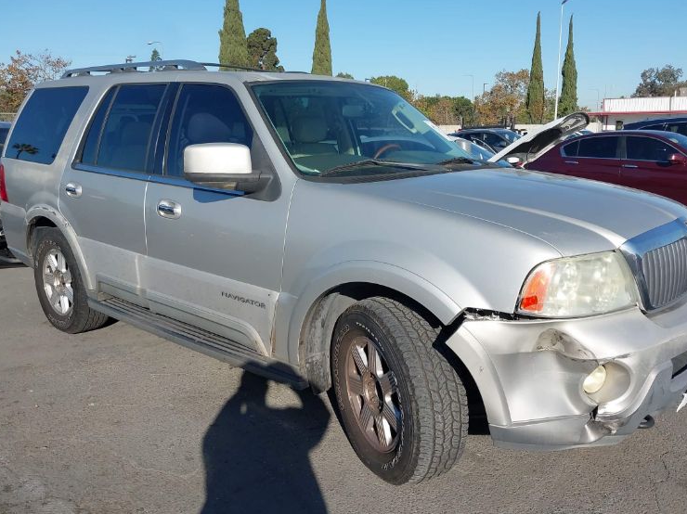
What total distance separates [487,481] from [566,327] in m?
1.00

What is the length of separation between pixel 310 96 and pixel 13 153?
2.94m

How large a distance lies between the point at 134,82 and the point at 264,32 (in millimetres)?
59599

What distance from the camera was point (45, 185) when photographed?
4.91 meters

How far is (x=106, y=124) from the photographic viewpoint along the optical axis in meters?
4.57

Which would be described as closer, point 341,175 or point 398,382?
point 398,382

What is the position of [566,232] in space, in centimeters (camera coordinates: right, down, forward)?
(90, -10, 260)

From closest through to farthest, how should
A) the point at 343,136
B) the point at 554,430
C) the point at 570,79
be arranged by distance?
the point at 554,430 < the point at 343,136 < the point at 570,79

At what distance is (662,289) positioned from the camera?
2.78 m

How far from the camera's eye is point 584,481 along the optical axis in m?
3.04

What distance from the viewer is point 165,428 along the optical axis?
3611mm

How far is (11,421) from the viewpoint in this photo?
146 inches

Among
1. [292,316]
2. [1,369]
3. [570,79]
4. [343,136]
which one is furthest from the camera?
[570,79]

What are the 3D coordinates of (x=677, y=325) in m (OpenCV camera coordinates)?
(1.38, 0.28, 2.67)

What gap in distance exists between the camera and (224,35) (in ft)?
130

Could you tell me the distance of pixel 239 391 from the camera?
4046 millimetres

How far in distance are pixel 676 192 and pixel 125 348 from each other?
938 centimetres

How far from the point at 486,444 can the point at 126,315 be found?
240cm

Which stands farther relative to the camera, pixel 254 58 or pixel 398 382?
pixel 254 58

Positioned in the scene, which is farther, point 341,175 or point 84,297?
point 84,297

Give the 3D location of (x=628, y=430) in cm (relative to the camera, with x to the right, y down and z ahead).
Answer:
(114, 70, 259)

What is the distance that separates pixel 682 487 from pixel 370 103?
2.77 meters

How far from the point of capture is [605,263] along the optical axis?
2.57 m
